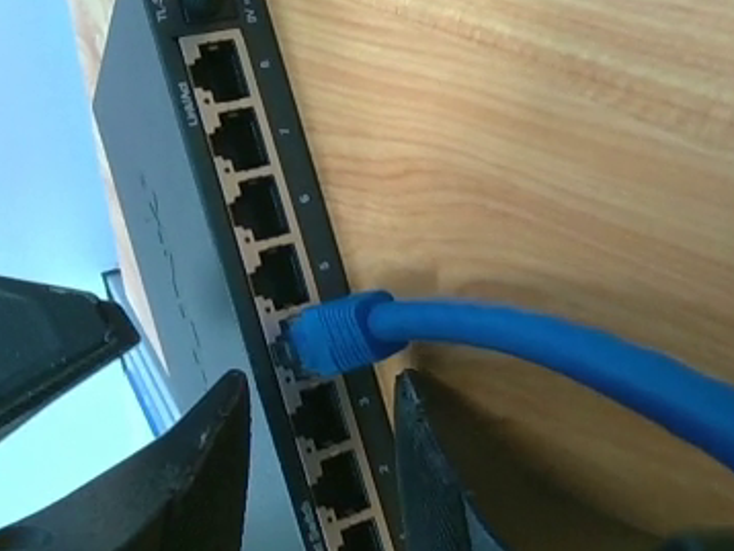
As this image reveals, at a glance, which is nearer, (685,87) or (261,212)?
(685,87)

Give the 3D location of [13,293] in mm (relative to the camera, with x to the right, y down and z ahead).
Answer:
(-80, 4, 176)

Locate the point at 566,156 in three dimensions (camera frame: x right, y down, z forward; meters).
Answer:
(0.024, -0.014, 0.096)

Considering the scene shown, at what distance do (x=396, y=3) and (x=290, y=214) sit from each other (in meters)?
0.053

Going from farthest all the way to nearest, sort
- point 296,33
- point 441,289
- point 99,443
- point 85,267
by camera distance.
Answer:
point 99,443 → point 85,267 → point 296,33 → point 441,289

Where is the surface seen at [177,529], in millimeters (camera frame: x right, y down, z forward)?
(-19, 25, 78)

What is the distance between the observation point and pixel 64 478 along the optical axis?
588 mm

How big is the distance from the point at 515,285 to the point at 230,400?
48mm

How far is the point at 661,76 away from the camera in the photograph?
80mm

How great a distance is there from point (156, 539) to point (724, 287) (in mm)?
60

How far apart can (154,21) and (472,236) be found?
83 mm

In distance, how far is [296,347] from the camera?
0.494ft

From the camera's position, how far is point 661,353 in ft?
0.295

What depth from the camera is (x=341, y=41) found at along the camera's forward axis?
140mm

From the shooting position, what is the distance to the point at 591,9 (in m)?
0.086

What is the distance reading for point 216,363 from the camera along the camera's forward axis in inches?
7.10

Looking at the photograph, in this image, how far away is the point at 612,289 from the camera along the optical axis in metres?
0.095

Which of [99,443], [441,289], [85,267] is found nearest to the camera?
[441,289]

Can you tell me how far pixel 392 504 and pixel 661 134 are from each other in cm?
10.5

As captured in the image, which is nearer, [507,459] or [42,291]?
[507,459]

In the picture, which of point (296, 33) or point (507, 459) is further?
point (296, 33)

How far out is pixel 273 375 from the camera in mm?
159
